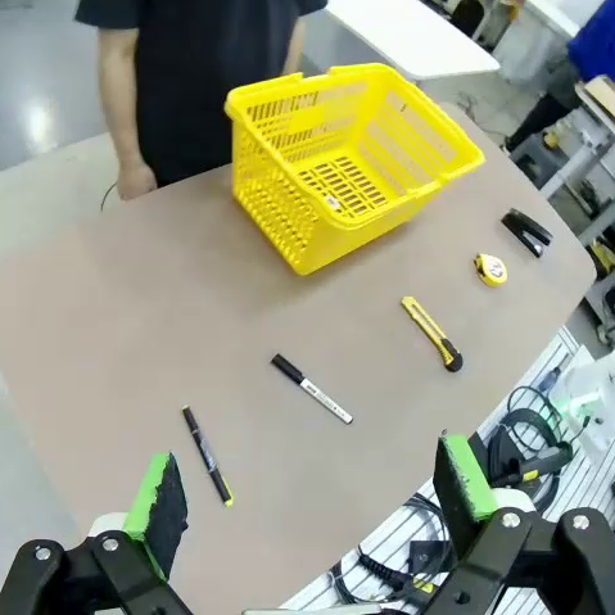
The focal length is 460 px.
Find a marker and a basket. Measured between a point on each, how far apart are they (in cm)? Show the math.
Marker: pixel (277, 361), depth ≈ 62.2 cm
Basket: pixel (343, 152), depth ≈ 84.1 cm
Gap across the image ≈ 38.9 cm
Depth gap = 84.1 - 62.2 = 21.9 cm
Distance = √(gap across the image² + depth gap²) = √(38.9² + 21.9²) = 44.6 cm
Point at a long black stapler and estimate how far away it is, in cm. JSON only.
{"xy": [532, 235], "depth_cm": 89.2}
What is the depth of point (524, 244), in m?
0.91
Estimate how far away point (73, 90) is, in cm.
196.8
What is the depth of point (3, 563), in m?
1.04
